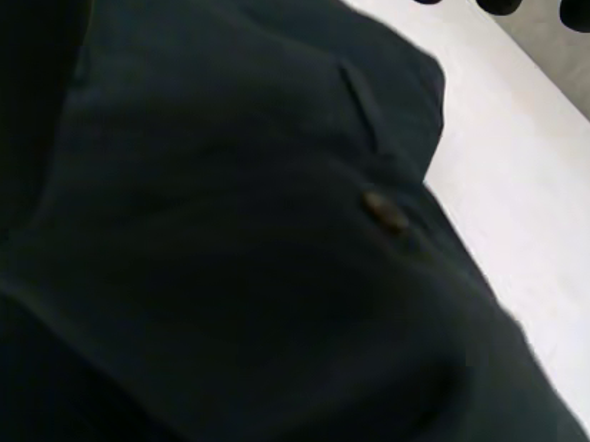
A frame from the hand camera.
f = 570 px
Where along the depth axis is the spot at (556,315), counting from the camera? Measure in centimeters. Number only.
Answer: 32.6
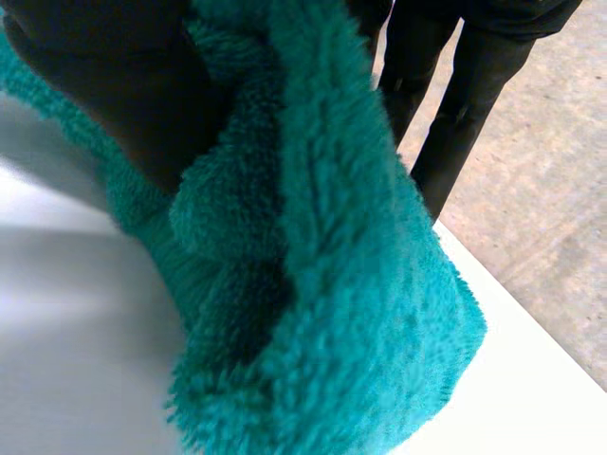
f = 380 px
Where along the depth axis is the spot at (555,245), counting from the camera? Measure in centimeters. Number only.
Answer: 56.5
